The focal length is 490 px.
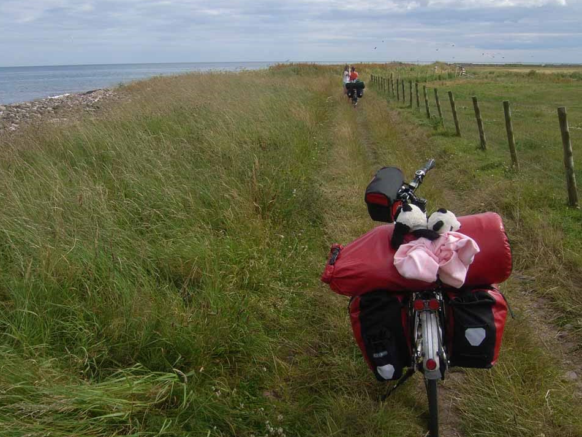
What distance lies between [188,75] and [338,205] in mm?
18781

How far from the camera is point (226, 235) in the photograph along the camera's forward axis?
492 centimetres

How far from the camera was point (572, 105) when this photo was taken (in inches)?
824

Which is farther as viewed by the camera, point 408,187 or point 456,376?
point 456,376

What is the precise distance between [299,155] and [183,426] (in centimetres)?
659

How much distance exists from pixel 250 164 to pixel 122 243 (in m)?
2.94

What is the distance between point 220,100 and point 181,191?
6.25 metres

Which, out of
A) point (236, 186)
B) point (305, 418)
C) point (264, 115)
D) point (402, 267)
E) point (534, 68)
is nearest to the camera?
point (402, 267)

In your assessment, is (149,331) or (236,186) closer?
(149,331)

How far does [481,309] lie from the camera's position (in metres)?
2.51

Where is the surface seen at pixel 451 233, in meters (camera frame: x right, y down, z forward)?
(0.81, 0.08, 2.49)

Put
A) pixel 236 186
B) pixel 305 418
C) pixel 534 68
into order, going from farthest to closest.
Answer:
pixel 534 68 → pixel 236 186 → pixel 305 418

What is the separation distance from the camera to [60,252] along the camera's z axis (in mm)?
3488

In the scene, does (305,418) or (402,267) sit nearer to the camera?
(402,267)

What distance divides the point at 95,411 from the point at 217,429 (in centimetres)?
67

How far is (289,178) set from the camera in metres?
6.96

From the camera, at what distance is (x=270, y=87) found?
1742 cm

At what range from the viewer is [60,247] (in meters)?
3.58

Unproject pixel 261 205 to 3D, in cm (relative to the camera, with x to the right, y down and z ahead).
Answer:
(-35, -15, 588)

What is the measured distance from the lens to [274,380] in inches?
128

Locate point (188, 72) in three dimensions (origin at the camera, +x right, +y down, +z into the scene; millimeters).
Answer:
(-5526, -7874, 27033)

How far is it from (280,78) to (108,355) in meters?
25.9

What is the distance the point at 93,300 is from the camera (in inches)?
128
